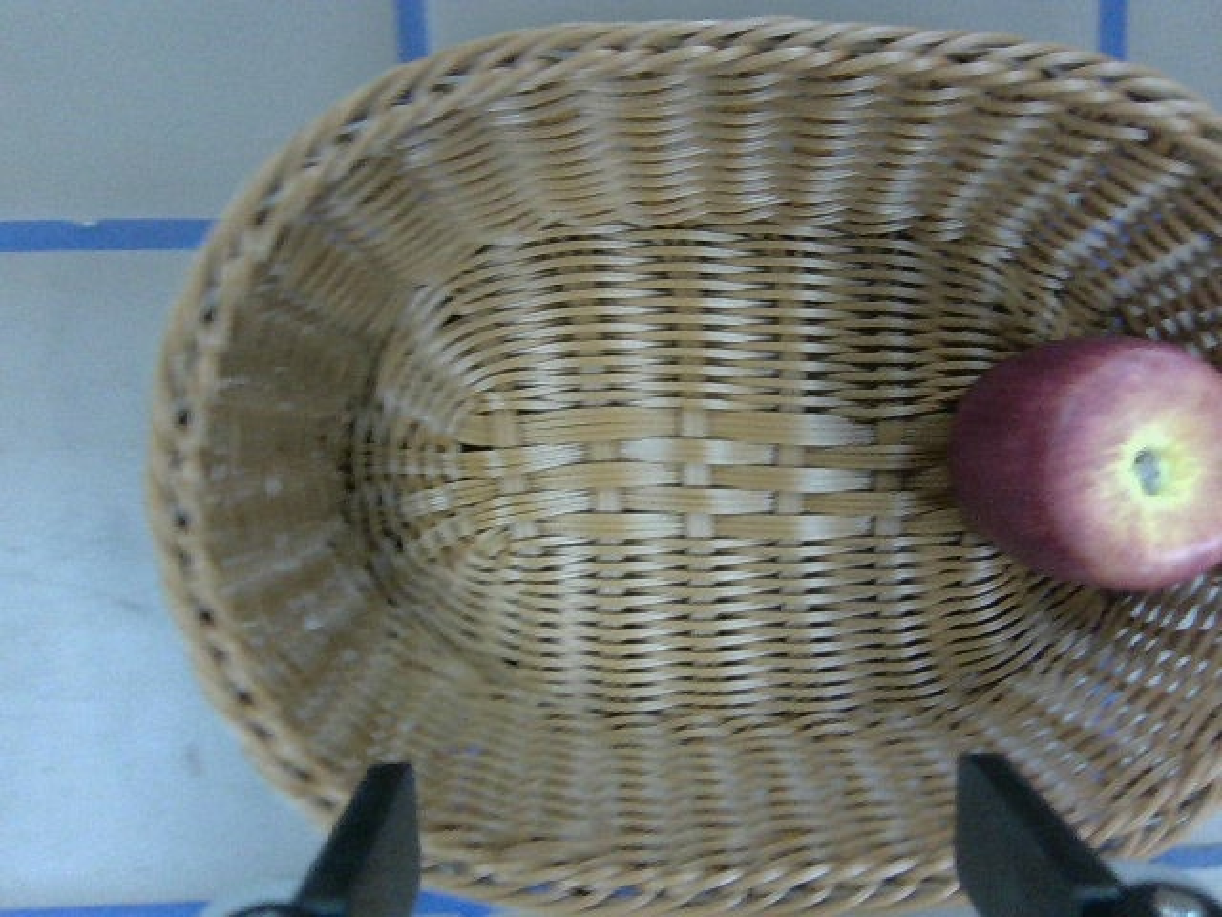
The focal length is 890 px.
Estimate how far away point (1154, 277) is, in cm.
28.4
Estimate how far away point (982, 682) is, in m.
0.316
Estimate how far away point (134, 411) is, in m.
0.292
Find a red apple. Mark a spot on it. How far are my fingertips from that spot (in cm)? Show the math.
Where the fingertips would meet: pixel (680, 778), depth ~ 16.0 cm
Red apple: pixel (1089, 438), depth ~ 24.0 cm
Forward = object depth - fingertip depth = 24.0 - 16.0 = 8.0 cm
Right of the fingertips ~ 11.7 cm
Down from the fingertips ~ -6.3 cm
Total distance = sqrt(forward**2 + right**2 + down**2) = sqrt(8.0**2 + 11.7**2 + (-6.3)**2) = 15.5 cm
